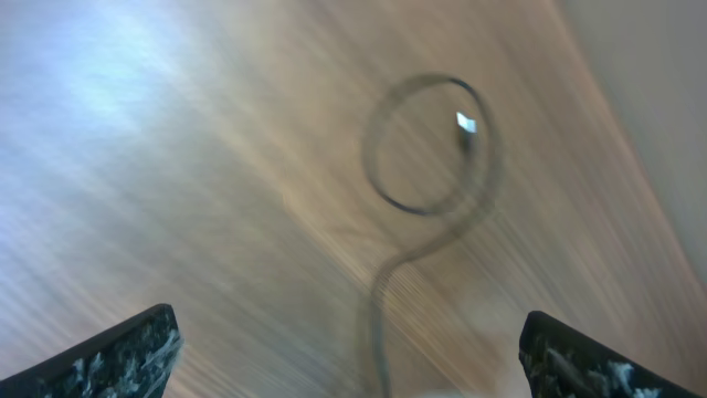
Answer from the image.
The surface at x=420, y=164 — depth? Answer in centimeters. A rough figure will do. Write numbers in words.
Thirty-four centimetres.

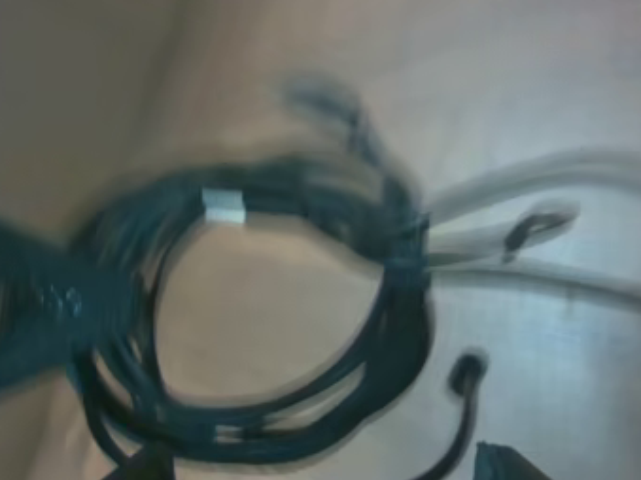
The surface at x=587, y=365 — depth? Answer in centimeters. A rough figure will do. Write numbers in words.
Twenty-four centimetres.

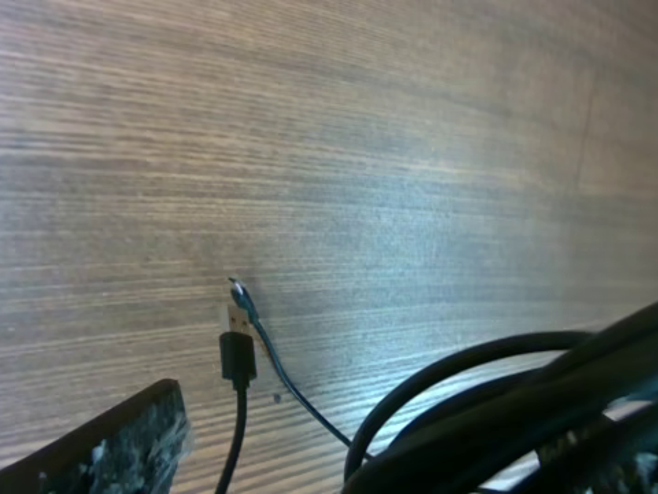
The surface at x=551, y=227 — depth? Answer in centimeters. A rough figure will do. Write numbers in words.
Thirty-five centimetres.

